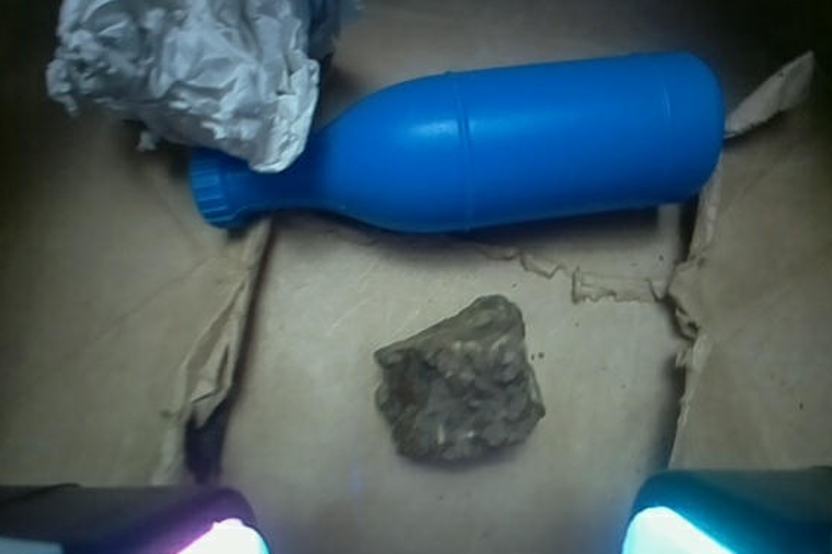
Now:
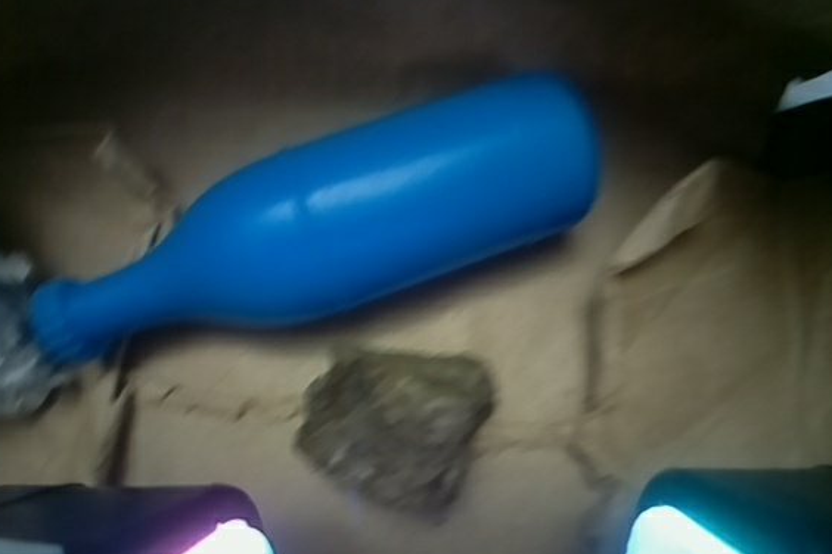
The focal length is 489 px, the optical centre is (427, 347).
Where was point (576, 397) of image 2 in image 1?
[666, 258]
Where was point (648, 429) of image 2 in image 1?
[729, 289]
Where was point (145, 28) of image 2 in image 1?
out of view
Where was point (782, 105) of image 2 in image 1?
out of view
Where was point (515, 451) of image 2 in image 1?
[610, 298]
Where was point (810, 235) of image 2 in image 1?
out of view
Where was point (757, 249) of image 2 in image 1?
[831, 150]
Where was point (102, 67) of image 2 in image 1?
out of view
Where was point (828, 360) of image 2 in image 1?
out of view
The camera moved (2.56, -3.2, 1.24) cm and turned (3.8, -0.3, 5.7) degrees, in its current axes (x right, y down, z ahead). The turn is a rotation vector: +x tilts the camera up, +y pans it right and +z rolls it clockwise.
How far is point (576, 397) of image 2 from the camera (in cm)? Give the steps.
Same point in image 1: (666, 258)
Lens distortion: small
With the camera's turn undone = (666, 258) rotated by (-3.8, 0.3, -5.7) degrees = (658, 268)
Parallax in y = 268 - 397 = -129 px
Pixels from centre = 268 - 347 = -79 px
Depth = (focal length · move down - pixels from centre · move ahead) / parallax = (489 · (-3.2) - (-79) · 1.24) / (-129) = (-1564.8 - (-97.96)) / (-129) = -1466.84 / (-129) = 11.4 cm
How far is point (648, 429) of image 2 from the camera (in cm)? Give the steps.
Same point in image 1: (729, 289)
Lens distortion: too large to triangulate
Depth by eye ≈ 10.5 cm
